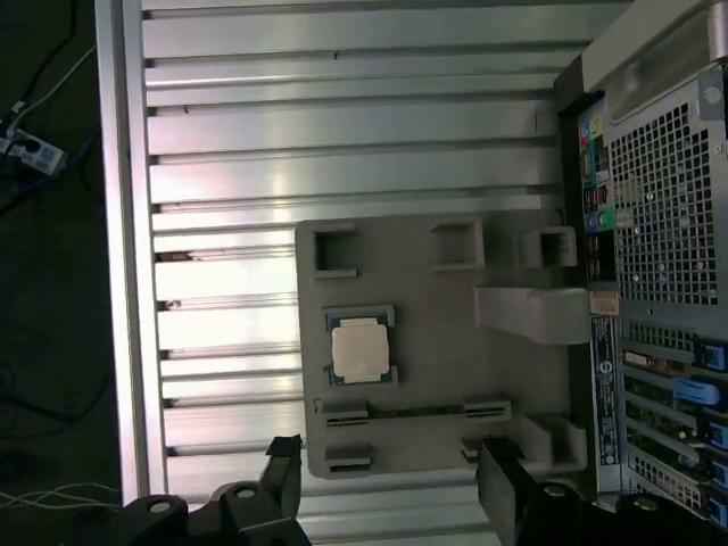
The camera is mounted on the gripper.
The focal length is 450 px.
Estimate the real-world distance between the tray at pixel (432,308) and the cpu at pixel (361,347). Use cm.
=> 6.7
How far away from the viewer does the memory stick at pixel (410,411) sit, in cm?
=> 36.0
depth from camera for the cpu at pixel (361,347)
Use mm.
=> 346
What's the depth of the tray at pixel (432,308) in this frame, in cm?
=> 36.3
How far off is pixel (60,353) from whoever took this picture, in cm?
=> 115.5
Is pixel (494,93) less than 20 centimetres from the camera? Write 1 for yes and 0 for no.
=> 0
